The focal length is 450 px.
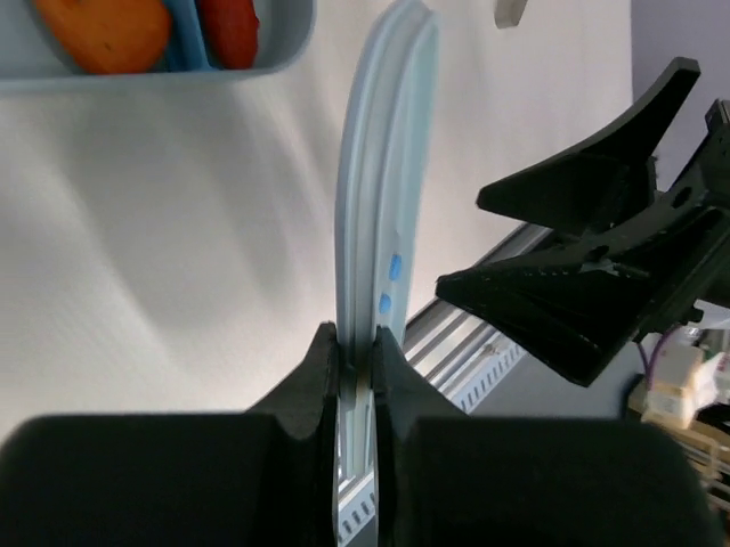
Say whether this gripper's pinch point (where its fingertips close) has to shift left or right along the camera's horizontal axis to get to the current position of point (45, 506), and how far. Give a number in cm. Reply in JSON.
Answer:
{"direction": "left", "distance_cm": 2.0}

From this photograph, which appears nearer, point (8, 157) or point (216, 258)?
point (8, 157)

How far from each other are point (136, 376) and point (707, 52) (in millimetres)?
717

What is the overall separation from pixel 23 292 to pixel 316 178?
174 mm

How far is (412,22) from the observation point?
0.111 meters

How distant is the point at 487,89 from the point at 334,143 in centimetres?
17.1

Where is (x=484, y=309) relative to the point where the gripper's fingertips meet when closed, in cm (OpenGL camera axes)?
(5.8, 0.4, -6.2)

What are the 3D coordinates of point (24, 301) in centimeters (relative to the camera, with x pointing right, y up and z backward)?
(-16.4, -1.1, -21.1)

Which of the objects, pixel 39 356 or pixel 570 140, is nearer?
pixel 39 356

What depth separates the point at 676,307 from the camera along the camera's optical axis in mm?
156

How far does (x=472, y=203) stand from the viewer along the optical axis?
0.409 meters

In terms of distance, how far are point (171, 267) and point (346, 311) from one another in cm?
16.6

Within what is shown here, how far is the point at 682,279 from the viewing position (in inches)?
5.81

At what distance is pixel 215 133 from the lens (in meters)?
0.251

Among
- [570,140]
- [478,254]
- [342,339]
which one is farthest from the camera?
[570,140]

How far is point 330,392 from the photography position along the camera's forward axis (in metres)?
0.097

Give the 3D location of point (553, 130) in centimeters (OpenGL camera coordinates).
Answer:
(19.8, 15.6, -46.9)

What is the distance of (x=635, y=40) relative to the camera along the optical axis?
1.933 ft

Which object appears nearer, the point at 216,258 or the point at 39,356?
the point at 39,356

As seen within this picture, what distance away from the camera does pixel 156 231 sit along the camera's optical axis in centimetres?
24.3

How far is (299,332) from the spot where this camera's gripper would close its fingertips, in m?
0.175

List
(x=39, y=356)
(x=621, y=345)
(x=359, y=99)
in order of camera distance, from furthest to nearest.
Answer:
(x=39, y=356)
(x=621, y=345)
(x=359, y=99)

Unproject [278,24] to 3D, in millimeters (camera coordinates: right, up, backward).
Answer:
(-47, 137, -238)

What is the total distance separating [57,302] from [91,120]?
0.092 metres

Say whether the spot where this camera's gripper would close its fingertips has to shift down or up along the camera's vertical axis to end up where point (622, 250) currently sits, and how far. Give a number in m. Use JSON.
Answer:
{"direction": "up", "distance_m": 0.029}

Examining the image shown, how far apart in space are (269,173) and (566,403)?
21.68 inches

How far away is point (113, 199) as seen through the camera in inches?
8.91
